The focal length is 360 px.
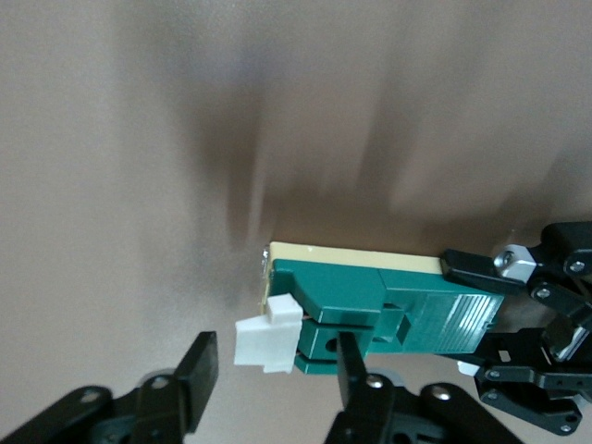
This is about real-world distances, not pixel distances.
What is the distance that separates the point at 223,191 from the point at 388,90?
0.09m

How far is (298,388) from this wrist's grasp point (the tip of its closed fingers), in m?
0.09

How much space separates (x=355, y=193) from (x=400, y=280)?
0.154 ft

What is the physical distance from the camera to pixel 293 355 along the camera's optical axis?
154mm

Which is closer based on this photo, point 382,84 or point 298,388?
point 382,84

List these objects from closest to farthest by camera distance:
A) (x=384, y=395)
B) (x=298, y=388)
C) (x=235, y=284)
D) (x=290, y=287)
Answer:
(x=384, y=395) → (x=290, y=287) → (x=235, y=284) → (x=298, y=388)

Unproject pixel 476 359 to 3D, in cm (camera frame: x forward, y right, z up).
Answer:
(20.1, 10.1, -7.7)

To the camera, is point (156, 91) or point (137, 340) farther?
point (137, 340)

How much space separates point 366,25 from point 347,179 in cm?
6.6

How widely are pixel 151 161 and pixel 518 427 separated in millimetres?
335

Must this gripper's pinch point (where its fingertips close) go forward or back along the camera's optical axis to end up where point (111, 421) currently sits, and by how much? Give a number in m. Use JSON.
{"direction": "back", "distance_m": 0.059}

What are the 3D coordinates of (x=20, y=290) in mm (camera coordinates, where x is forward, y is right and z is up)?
(182, -143, -35)

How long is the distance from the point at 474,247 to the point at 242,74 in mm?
151

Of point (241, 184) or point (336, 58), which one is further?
point (241, 184)

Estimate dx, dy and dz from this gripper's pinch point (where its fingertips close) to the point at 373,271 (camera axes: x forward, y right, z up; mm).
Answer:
(10, 47, 36)

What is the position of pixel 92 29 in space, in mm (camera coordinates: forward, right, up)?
(135, -79, 74)

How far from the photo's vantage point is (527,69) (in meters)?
0.16

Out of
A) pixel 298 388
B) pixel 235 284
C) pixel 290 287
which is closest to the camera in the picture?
pixel 290 287

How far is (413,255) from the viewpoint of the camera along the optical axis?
19.3cm

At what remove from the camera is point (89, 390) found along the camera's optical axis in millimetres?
110

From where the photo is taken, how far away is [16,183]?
6.23 inches

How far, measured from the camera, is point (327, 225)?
182 millimetres

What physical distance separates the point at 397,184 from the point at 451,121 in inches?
1.48

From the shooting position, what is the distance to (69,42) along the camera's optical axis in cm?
13.6

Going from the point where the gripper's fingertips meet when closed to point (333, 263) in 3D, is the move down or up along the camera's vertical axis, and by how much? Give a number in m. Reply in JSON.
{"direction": "up", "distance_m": 0.040}

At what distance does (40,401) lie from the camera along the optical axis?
8.61 inches

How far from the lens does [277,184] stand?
17.0 centimetres
